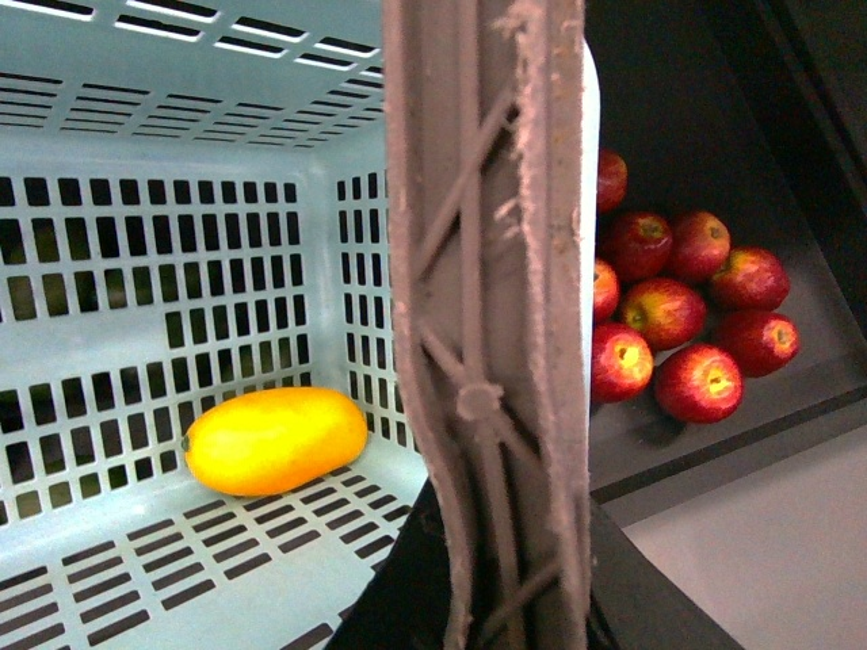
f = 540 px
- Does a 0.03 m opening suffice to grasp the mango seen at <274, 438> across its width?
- no
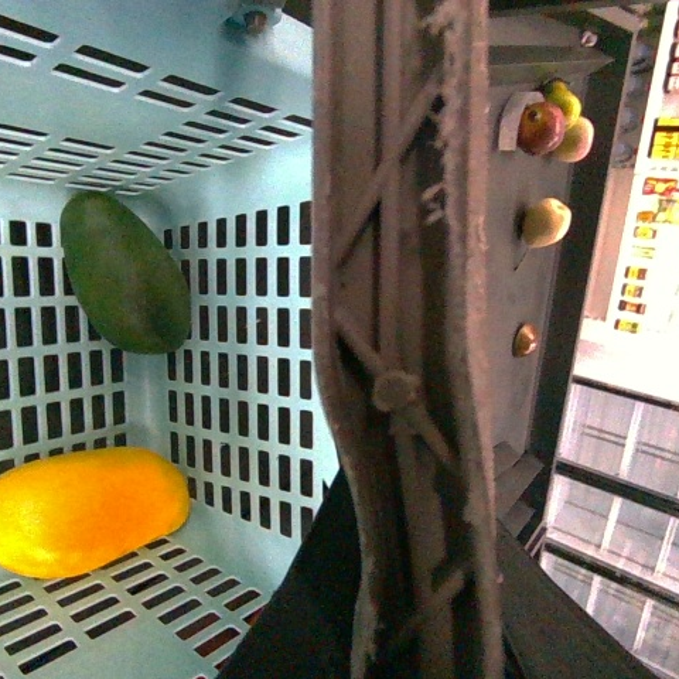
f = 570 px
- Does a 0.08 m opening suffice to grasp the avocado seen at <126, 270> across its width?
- yes
